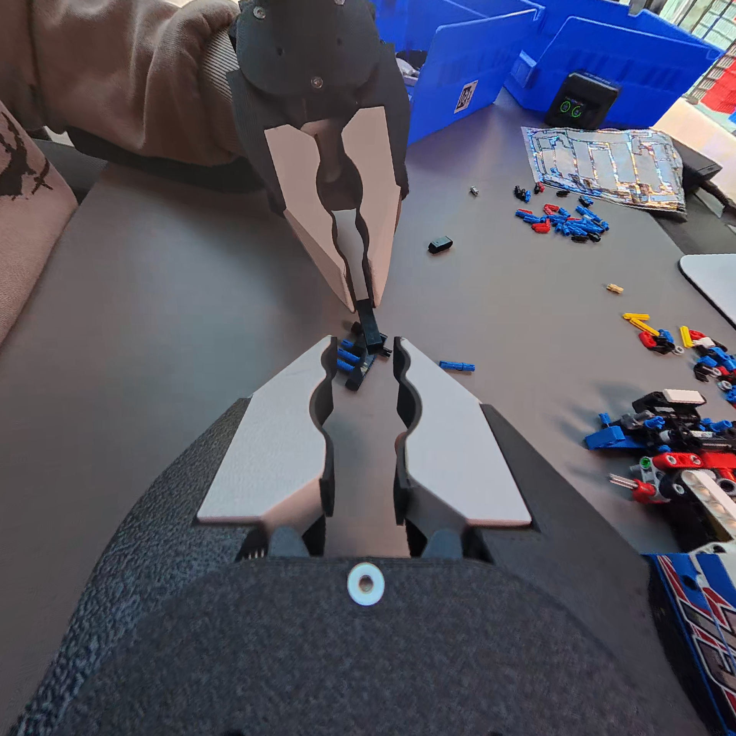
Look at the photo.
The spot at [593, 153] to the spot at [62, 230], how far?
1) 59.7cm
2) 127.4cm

1)

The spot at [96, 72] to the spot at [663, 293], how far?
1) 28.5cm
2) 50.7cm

2)

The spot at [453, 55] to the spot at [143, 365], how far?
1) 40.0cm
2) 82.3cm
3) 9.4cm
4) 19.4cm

1)

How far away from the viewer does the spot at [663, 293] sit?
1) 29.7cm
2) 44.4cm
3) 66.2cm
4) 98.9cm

1)

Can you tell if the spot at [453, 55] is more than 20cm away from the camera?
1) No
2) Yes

2)

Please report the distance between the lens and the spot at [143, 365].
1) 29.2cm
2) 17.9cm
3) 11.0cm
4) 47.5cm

2)

